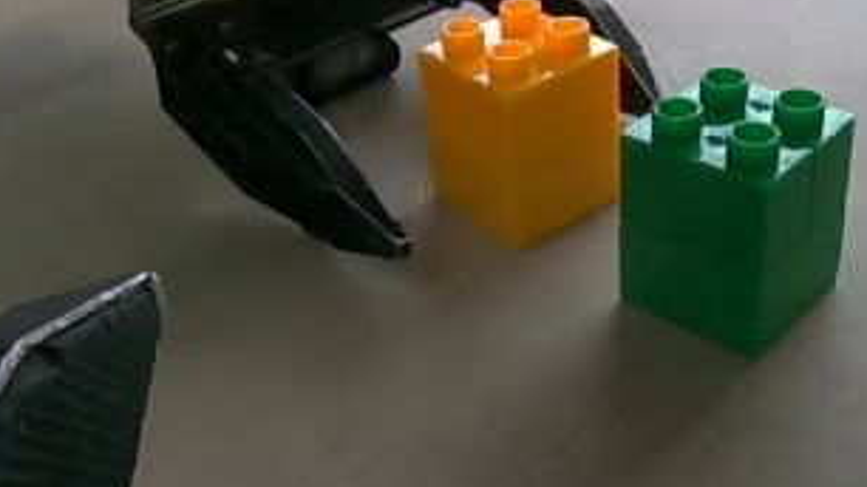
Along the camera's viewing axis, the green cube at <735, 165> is 8 inches out.
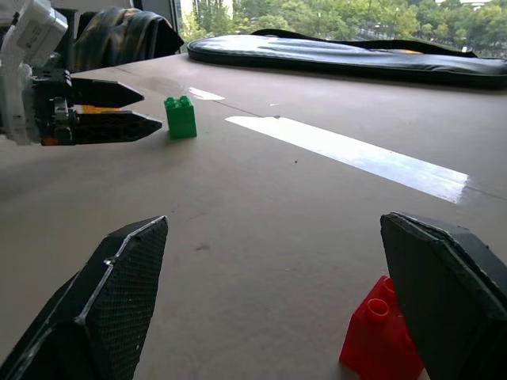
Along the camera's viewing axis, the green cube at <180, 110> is 14 inches out.
